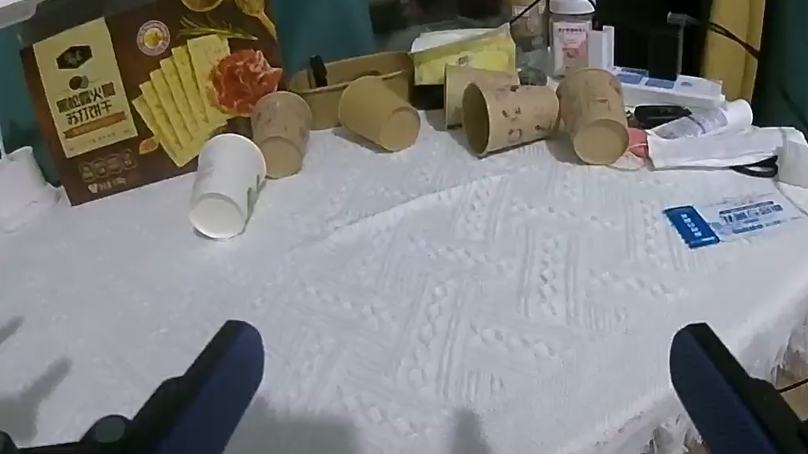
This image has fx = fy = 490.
How wide must the gripper open to fit around the brown paper cup at <374, 113>?
Answer:
about 6.1 centimeters
how far is the brown paper cup at <374, 113> from the white paper cup at <231, 163> in real life
Answer:
about 16.9 centimeters
